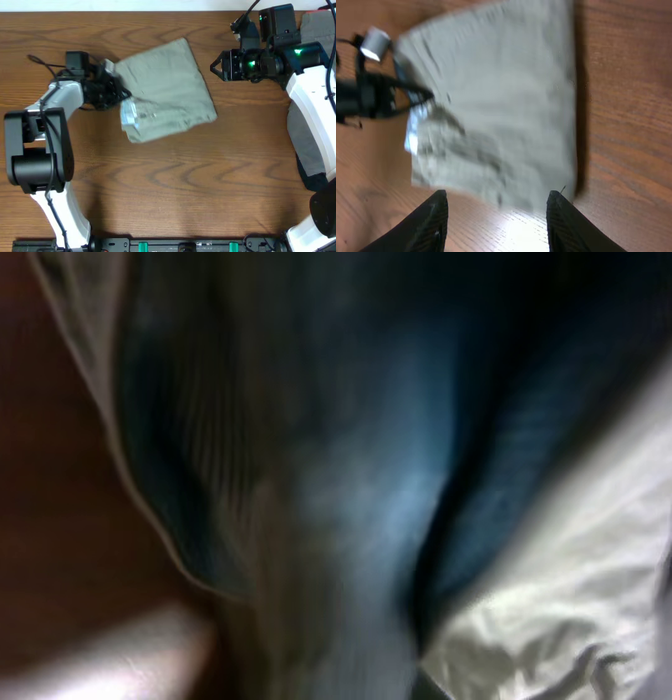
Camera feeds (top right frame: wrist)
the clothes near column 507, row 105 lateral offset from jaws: right: 1.2 cm
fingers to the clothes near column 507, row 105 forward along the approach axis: 23.5 cm
